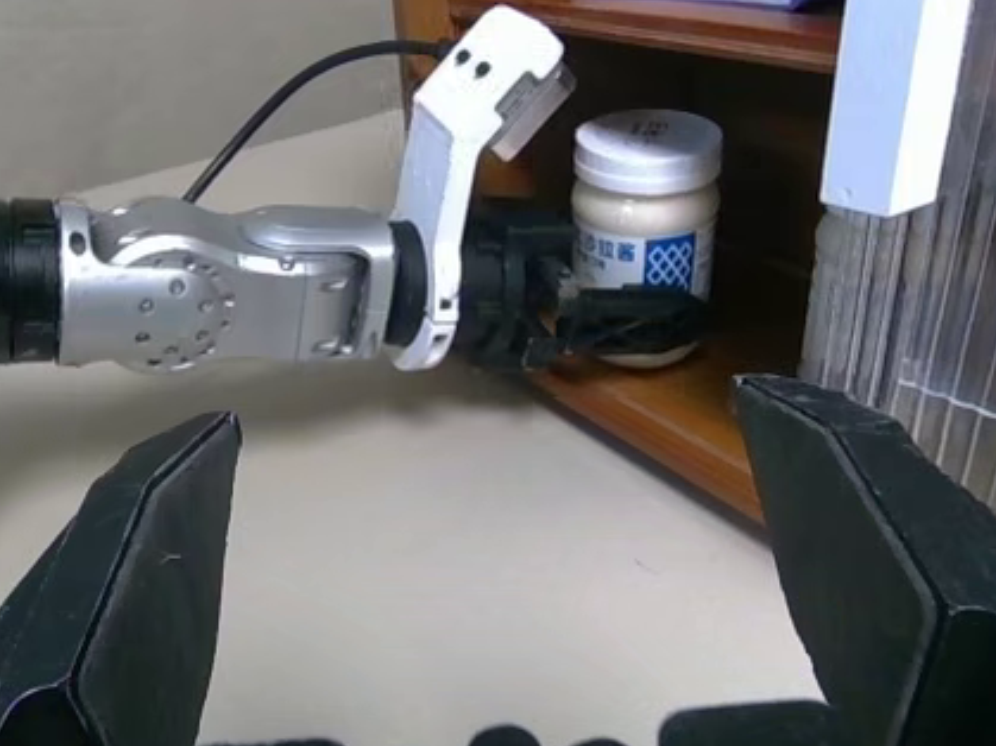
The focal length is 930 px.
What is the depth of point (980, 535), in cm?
7.1
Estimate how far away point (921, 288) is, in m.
0.244
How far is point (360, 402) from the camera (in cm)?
41.2
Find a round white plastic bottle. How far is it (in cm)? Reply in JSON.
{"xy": [647, 162], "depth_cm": 33.2}
